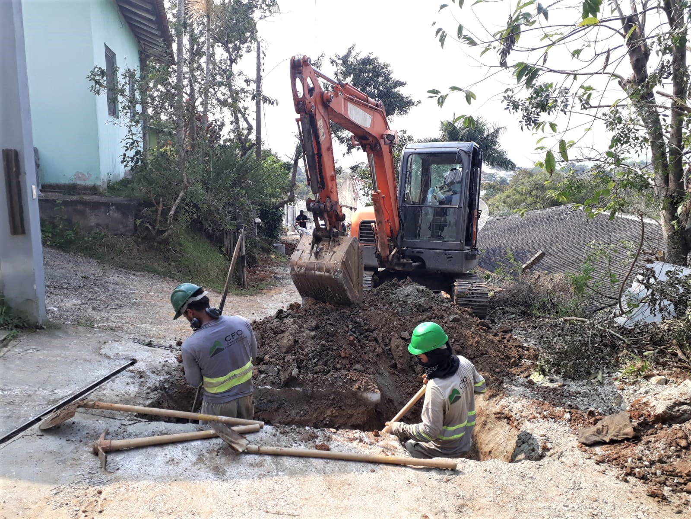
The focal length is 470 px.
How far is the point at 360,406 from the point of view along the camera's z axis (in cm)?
494

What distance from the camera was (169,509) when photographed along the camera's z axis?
9.52 ft

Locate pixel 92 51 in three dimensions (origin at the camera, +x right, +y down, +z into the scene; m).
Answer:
(-5.51, -4.51, 10.20)

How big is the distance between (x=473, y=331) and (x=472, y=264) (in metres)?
2.31

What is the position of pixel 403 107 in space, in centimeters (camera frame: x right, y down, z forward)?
(258, -673, 2086)

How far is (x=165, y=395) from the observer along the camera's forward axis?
4.96 metres

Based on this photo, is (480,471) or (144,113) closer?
(480,471)

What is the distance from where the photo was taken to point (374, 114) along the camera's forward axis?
24.7 ft

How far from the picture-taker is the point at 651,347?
210 inches

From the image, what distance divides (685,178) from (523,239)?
1104 cm

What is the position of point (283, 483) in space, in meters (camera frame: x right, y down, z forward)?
(-0.42, 1.54, 3.23)

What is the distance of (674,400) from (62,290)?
8338 millimetres

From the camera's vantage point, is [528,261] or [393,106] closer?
[528,261]

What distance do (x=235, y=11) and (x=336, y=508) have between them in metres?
16.3

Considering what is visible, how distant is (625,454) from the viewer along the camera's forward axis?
145 inches

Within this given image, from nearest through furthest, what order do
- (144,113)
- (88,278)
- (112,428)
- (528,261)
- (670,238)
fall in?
(112,428) → (670,238) → (88,278) → (144,113) → (528,261)

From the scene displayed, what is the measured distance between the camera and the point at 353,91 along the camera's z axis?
7.05 metres

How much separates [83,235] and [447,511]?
9654 mm

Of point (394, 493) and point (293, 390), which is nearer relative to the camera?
point (394, 493)

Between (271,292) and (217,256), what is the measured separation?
174 centimetres

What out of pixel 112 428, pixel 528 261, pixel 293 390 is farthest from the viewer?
pixel 528 261

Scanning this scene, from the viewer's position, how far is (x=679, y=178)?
6219 millimetres

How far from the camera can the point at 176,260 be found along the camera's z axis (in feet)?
36.1
